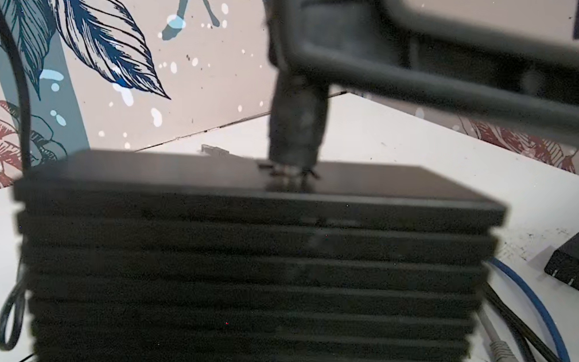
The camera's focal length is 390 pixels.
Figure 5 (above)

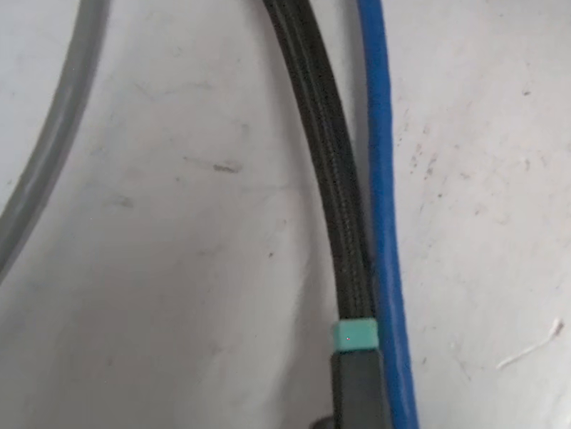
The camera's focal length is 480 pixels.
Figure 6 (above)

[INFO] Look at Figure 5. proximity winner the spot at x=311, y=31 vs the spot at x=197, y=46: the spot at x=311, y=31
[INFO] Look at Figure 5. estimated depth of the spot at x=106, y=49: 53.1 cm
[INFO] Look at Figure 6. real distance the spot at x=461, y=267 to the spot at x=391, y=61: 5.6 cm
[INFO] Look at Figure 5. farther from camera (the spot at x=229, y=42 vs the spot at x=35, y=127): the spot at x=229, y=42
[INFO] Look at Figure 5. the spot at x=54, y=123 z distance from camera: 50.6 cm
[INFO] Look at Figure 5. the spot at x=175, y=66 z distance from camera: 60.9 cm
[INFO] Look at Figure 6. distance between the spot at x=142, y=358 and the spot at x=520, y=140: 11.3 cm
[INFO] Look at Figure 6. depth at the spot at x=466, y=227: 11.7 cm
